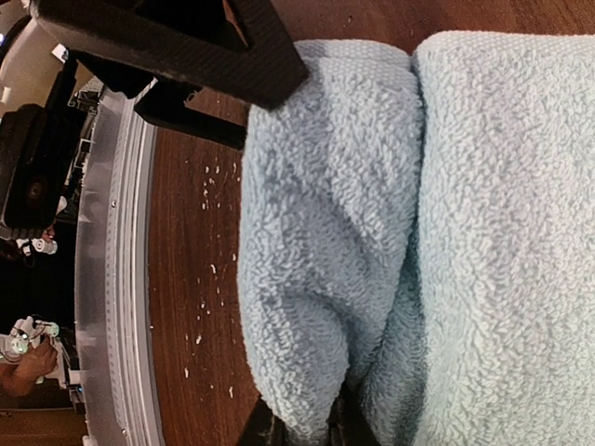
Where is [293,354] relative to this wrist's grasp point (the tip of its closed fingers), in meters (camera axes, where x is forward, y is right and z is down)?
(-0.024, -0.004, -0.024)

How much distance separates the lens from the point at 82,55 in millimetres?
86

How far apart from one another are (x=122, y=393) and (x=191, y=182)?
26.9 centimetres

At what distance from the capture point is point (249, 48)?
0.237 feet

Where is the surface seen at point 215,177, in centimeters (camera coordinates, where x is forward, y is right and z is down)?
(17.9, -5.1, -2.6)

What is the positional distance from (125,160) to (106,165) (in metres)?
0.14

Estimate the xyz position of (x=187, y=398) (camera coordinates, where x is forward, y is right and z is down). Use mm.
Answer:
(180, -77, 119)

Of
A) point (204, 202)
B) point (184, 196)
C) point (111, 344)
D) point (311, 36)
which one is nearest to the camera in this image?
point (311, 36)

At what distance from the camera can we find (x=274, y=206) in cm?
7.5

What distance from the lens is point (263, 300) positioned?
7.2cm

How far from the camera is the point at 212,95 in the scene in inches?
7.83

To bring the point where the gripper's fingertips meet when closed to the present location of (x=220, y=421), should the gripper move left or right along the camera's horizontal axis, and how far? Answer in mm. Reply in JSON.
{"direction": "left", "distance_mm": 48}

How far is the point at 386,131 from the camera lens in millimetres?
73

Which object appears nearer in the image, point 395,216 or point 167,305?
point 395,216

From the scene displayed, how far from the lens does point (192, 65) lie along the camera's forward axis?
6.8 centimetres

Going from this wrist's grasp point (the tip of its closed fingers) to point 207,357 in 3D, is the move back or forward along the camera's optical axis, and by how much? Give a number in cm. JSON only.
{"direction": "forward", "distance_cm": 7.3}

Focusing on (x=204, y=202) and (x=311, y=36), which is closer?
(x=311, y=36)

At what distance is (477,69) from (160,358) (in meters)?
0.26

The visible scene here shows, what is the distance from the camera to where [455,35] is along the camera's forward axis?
0.207 feet

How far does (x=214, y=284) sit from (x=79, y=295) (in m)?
0.61

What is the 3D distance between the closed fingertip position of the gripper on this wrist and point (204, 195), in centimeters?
13.1

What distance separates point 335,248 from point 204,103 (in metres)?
0.17

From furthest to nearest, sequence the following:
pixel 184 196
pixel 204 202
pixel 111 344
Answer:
pixel 111 344 > pixel 184 196 > pixel 204 202

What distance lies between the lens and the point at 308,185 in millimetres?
75

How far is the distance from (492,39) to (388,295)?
0.237ft

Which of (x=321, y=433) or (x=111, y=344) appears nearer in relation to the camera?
(x=321, y=433)

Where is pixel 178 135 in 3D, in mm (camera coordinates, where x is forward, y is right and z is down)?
(232, -98, -68)
